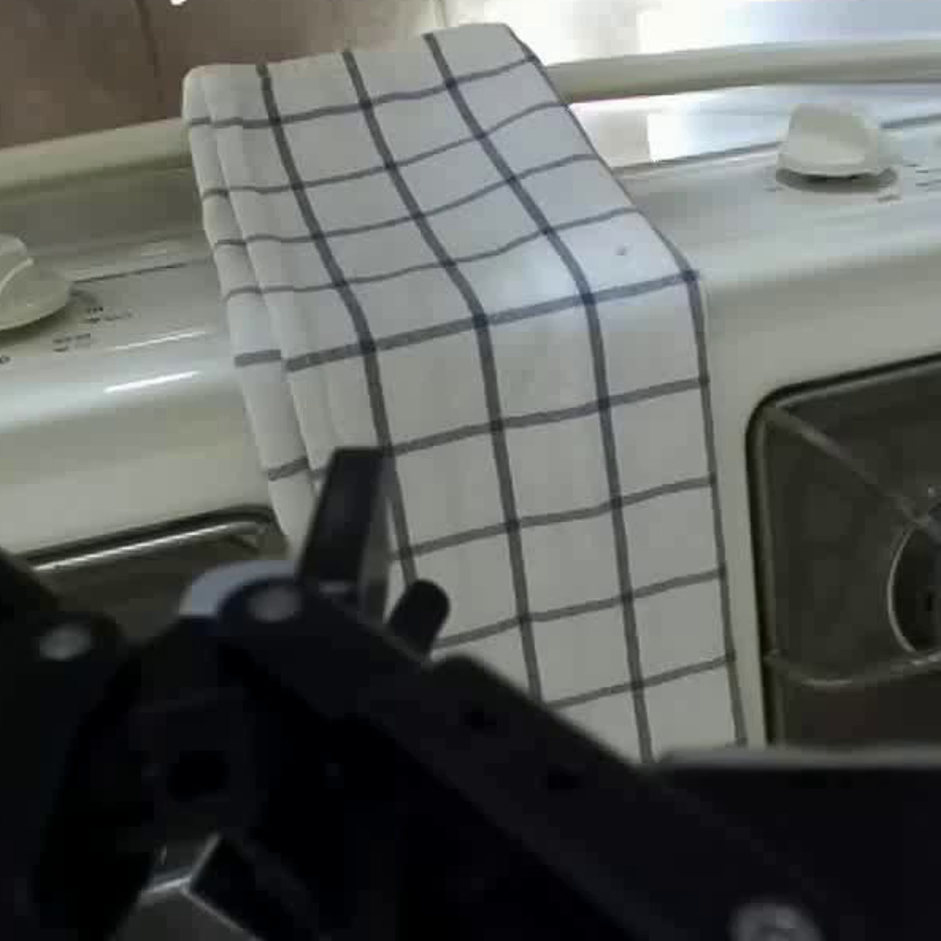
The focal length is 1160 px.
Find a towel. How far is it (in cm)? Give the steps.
Location: (460, 292)
Edges: (257, 445), (706, 359)
Size in pixels = sqrt((706 - 257)**2 + (445 - 359)**2) = 457 px
Real size ~ 15.8 cm
Depth = focal length * real size / size in pixels = 1160 * 15.8 / 457 = 40.1 cm
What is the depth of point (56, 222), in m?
0.494
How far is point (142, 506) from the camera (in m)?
0.375
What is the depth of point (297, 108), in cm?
48.4
